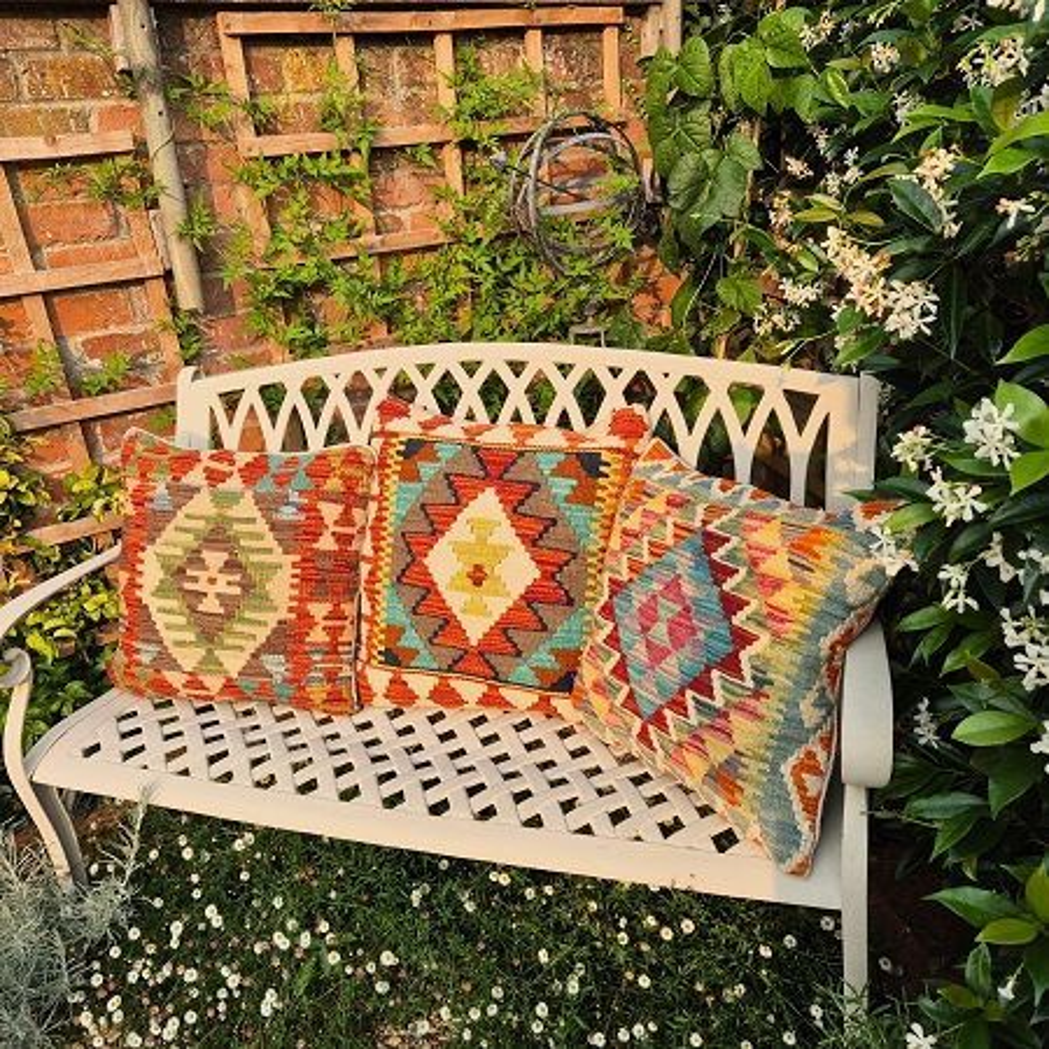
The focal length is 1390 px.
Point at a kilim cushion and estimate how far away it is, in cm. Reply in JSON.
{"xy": [728, 642], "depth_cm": 170.3}
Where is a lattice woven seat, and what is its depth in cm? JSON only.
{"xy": [406, 782], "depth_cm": 179.9}
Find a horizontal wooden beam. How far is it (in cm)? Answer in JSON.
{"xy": [388, 138], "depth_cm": 224.9}
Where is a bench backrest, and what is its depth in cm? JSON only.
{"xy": [555, 399], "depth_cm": 202.5}
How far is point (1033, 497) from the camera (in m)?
1.413
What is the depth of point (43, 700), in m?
2.218
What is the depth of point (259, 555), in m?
1.910
